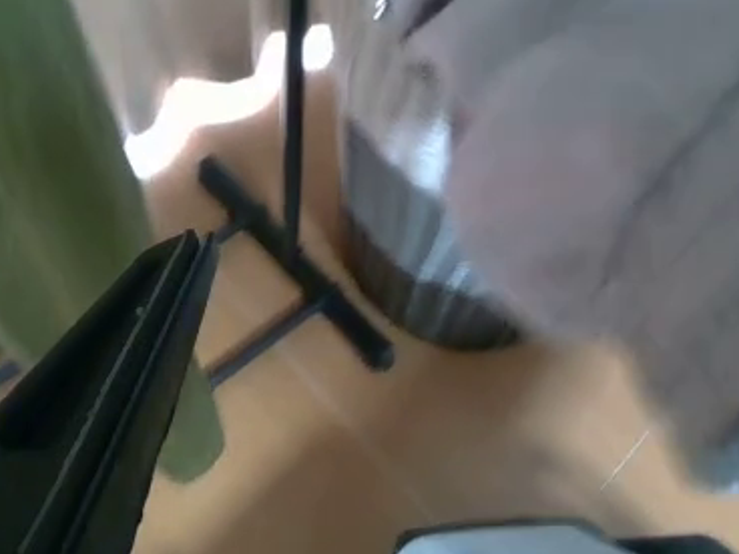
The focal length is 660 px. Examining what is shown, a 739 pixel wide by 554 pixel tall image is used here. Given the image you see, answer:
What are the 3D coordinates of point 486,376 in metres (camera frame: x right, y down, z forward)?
(0.150, 0.124, 0.798)

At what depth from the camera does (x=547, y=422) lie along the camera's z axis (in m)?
0.782

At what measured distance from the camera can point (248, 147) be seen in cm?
85.5

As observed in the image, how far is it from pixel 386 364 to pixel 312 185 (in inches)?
9.87

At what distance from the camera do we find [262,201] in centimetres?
82.0

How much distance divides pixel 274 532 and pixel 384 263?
303mm

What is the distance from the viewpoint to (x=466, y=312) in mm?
719

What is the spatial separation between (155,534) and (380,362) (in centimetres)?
29.9

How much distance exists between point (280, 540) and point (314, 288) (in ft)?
0.931

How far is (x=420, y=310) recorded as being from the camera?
73.9 centimetres

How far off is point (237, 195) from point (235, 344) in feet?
0.619

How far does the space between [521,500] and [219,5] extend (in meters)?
0.655

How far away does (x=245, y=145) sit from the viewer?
0.856 meters

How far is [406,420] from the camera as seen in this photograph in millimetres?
752

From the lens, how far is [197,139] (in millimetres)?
852

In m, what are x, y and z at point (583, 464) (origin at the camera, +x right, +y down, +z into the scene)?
(0.262, 0.227, 0.766)

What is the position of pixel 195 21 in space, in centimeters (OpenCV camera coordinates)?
(-18.7, -28.0, 71.5)

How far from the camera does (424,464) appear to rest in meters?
0.738
